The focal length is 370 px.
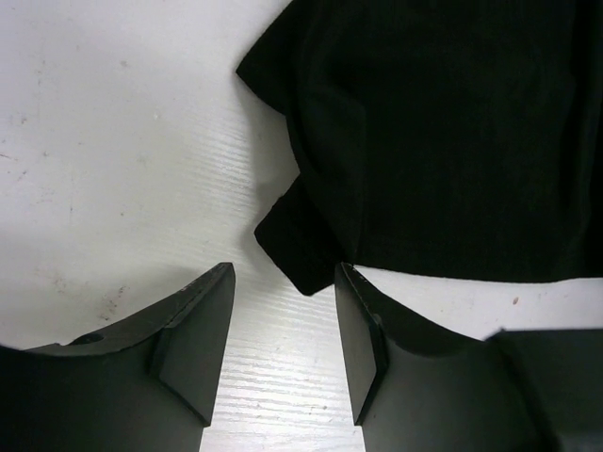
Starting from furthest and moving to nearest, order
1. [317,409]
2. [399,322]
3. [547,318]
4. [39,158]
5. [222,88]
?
[547,318], [317,409], [222,88], [39,158], [399,322]

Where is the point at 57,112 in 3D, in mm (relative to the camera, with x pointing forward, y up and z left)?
(151, 49, 98)

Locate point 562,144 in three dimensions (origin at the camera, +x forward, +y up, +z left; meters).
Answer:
(0.259, 0.062, -0.192)

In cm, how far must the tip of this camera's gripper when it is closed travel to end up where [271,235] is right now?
3.7

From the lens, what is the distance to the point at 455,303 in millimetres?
232

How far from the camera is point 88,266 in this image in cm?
15.6

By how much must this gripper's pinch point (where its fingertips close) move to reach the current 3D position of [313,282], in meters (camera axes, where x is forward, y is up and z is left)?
(0.035, -0.009, -0.014)

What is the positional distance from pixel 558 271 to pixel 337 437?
0.639 feet

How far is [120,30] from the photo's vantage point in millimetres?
158

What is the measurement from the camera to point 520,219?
0.247 meters

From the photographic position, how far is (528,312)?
0.257 m

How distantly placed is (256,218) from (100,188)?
2.79 inches

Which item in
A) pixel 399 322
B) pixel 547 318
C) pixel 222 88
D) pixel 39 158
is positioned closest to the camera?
pixel 399 322

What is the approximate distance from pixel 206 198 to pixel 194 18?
84 mm

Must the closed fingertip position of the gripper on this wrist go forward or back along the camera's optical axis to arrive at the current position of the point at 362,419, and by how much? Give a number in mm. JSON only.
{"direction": "back", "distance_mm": 58}

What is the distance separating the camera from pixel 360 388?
9.3 centimetres

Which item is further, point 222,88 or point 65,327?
point 222,88

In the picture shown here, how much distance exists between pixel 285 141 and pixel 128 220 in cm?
8.4

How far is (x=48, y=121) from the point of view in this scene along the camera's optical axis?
0.490 ft

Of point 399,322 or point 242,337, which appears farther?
point 242,337

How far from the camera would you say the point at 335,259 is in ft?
0.605

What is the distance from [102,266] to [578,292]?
32.3 cm

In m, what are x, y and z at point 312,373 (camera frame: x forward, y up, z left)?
(0.197, -0.076, -0.010)

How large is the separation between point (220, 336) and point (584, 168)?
0.284 m

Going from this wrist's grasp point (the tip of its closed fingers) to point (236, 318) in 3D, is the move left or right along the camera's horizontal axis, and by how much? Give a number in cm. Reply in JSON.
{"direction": "left", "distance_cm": 2.4}

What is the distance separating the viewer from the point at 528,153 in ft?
0.811

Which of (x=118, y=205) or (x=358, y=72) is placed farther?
(x=358, y=72)
